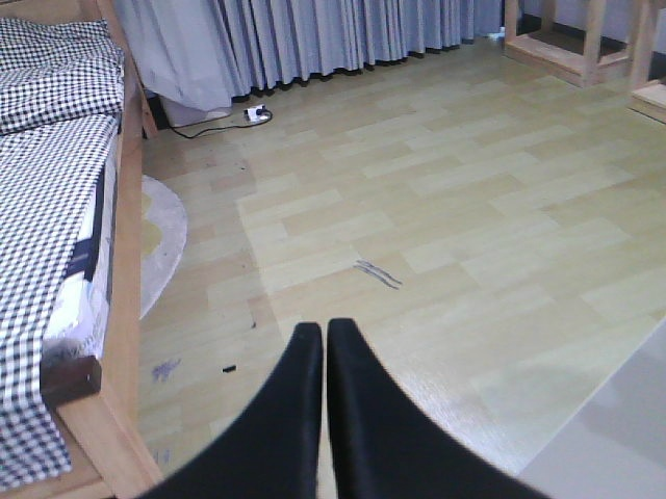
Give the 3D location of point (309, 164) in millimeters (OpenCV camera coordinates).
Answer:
(-55, -268, 2210)

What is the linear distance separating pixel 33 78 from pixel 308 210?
1008 mm

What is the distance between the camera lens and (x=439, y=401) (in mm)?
1175

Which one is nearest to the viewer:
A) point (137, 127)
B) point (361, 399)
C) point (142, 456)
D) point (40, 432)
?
point (361, 399)

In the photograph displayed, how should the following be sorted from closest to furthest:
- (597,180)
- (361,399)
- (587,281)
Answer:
(361,399) < (587,281) < (597,180)

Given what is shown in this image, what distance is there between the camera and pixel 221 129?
8.716 ft

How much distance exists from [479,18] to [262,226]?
215.5cm

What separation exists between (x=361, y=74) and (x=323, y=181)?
123.3cm

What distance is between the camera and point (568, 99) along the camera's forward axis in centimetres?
236.2

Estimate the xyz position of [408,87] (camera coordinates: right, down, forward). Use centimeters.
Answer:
(46.0, -74.7, 276.6)

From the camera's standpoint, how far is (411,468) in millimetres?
64

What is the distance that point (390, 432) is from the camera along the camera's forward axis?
7.3 centimetres

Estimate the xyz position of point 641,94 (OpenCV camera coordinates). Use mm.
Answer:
(1318, -551, 2150)

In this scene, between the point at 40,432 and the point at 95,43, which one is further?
the point at 95,43

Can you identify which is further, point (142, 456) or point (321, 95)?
point (321, 95)

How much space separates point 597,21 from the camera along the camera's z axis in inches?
89.97

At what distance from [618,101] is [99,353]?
2307mm

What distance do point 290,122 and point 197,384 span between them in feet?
5.281

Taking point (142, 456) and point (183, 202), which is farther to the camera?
point (183, 202)

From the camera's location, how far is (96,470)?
874mm

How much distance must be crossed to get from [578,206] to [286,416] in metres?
1.832

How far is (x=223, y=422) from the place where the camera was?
1.199 m

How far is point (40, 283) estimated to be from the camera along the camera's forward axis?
3.003ft
